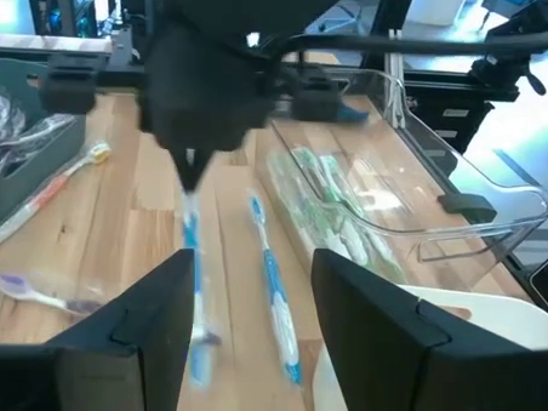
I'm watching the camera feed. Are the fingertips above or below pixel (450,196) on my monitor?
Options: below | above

below

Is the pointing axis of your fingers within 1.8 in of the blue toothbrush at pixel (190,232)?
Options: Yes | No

No

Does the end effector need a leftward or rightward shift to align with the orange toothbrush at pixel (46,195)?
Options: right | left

left

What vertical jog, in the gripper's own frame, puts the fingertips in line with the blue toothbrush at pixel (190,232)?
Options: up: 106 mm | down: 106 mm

down: 106 mm

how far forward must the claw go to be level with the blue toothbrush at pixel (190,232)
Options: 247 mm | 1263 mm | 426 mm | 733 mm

247 mm

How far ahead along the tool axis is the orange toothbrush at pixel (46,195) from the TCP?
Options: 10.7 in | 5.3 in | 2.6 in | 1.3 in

10.7 in

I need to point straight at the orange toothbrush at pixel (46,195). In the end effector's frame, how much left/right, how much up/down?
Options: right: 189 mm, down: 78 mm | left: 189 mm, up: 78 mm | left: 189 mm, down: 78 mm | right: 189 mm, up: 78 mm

left: 189 mm, down: 78 mm

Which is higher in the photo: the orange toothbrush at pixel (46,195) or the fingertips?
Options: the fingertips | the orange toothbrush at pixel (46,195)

the orange toothbrush at pixel (46,195)

